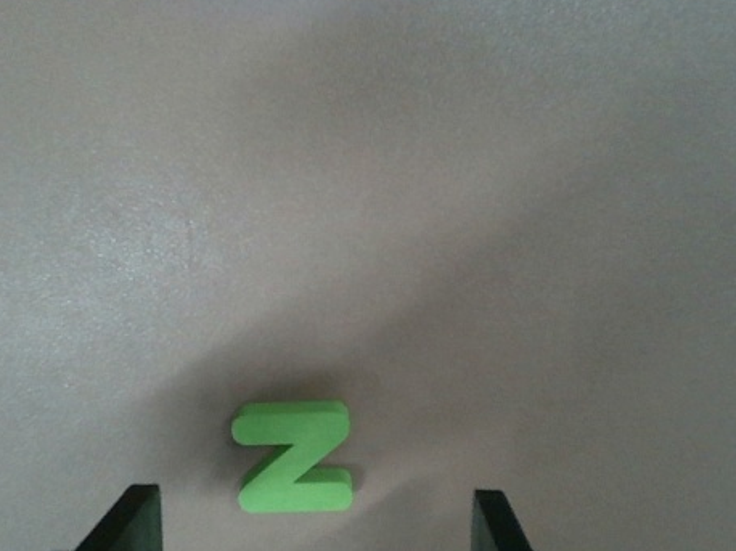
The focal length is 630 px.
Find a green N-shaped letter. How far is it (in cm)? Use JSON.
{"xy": [294, 455], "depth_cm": 16.9}
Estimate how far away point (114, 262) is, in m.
0.164
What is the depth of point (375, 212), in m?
0.164
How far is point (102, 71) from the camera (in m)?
0.156
